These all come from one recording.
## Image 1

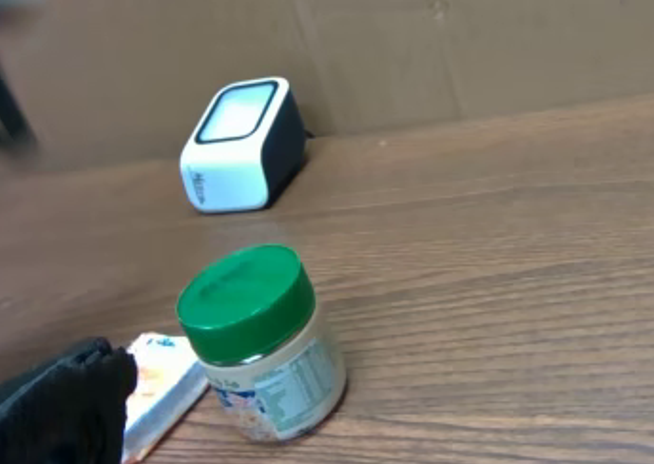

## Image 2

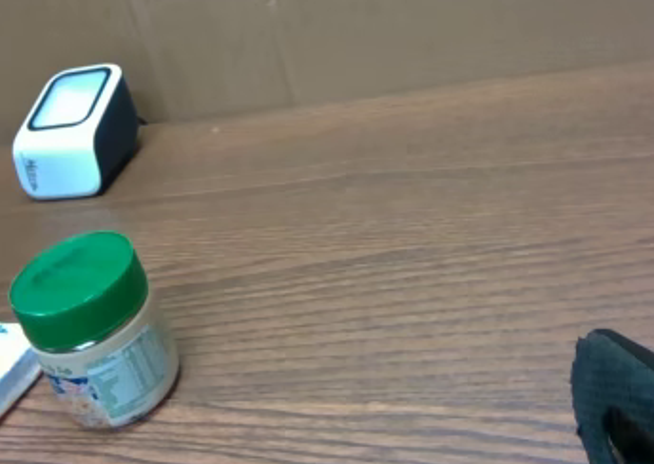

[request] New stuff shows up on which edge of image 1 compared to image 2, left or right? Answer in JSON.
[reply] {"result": "left"}
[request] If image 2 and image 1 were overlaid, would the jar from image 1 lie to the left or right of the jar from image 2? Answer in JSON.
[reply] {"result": "right"}
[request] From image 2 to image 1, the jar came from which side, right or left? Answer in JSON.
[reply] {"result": "left"}
